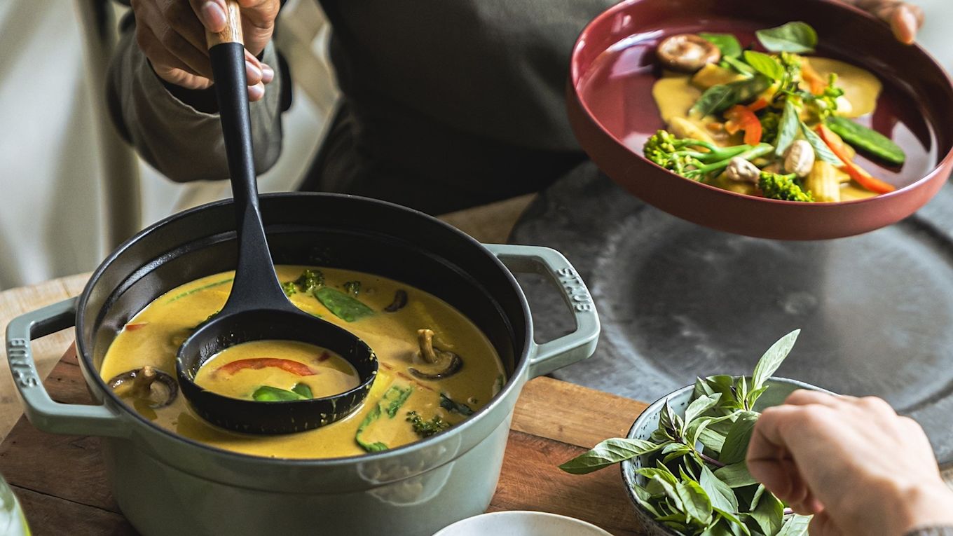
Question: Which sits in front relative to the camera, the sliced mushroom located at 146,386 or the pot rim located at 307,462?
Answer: pot rim

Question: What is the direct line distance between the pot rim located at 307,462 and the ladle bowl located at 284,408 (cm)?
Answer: 6.5

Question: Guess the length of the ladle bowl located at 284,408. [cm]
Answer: 10.4

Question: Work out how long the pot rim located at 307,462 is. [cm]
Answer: 21.9

